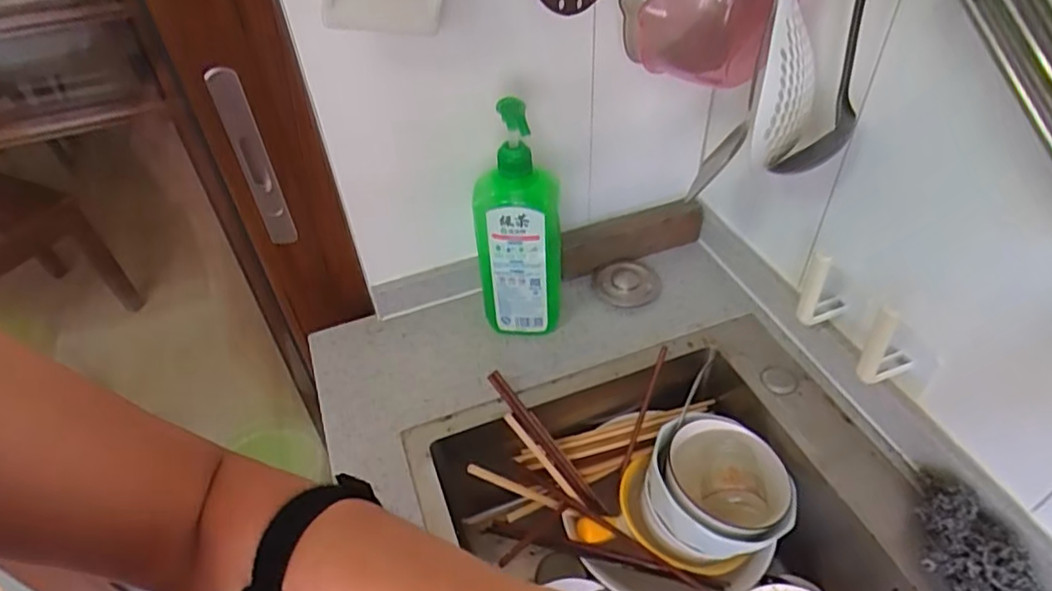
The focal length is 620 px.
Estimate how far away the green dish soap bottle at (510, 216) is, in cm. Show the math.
Edges: (511, 96), (520, 334)
Physical size ~ 26.2 cm
Size in pixels = sqrt((520 - 511)**2 + (334 - 96)**2) = 238 px
Depth = focal length * physical size / size in pixels = 620 * 26.2 / 238 = 68.3 cm
